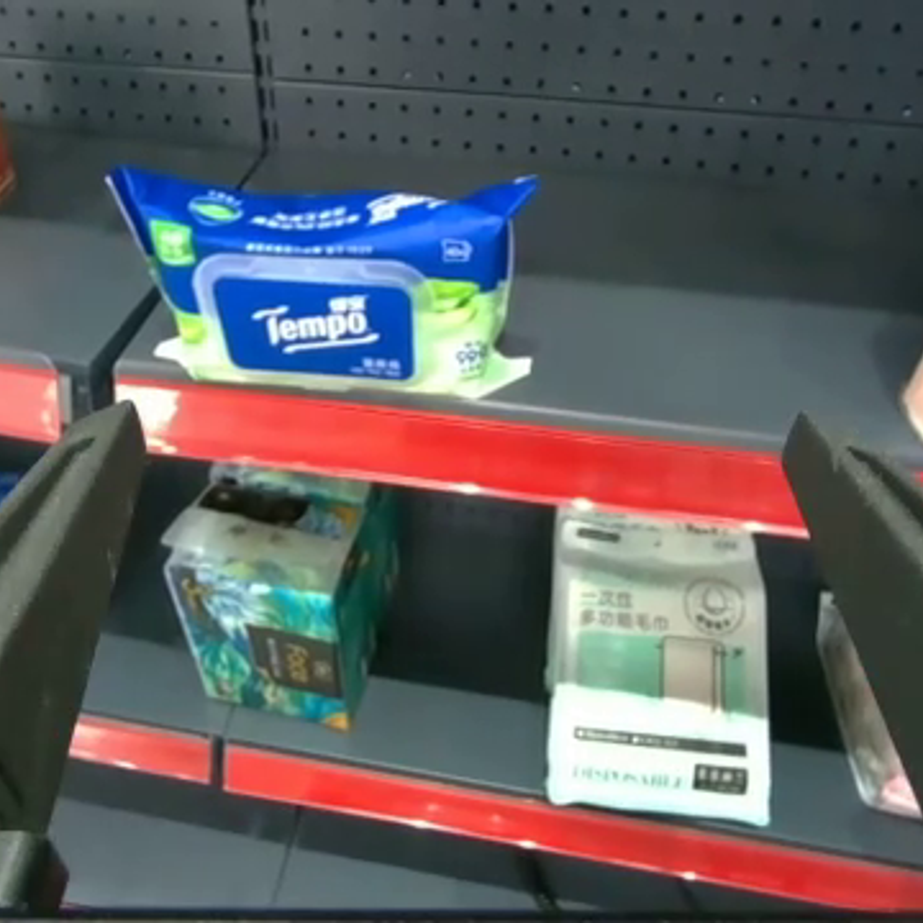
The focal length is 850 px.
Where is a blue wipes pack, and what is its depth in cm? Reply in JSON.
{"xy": [332, 291], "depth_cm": 38.3}
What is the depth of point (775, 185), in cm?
59.7
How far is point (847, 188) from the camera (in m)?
0.589
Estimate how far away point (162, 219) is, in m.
0.382
